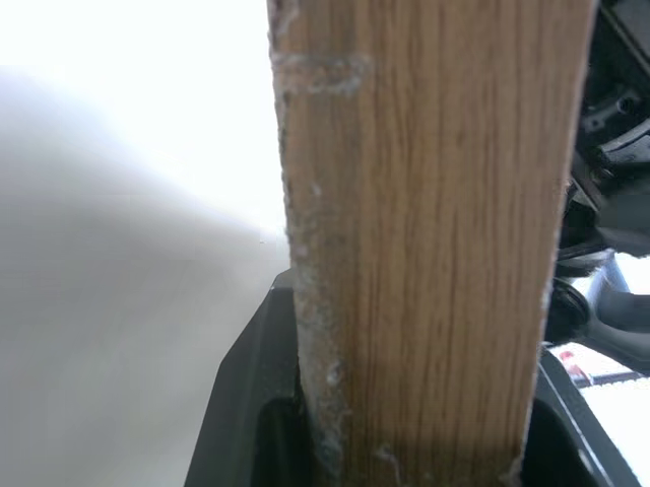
How far back from the lens is the point at (436, 464)?
A. 0.124 meters
B. 0.058 meters
C. 0.267 meters
B.
Has the point at (281, 332) got more than 0.09 meters of space between it and the camera?
A. No
B. Yes
A.
Report the depth value at the point at (511, 442).
A. 0.164 meters
B. 0.057 meters
C. 0.096 meters
D. 0.279 meters
B.
Compute the depth of the point at (234, 384) in camera coordinates.
A. 0.064 meters
B. 0.125 meters
C. 0.246 meters
A.
Could you tell me how far apart the point at (415, 461) and the point at (281, 332) really are?
A. 0.029 meters
B. 0.049 meters
A.
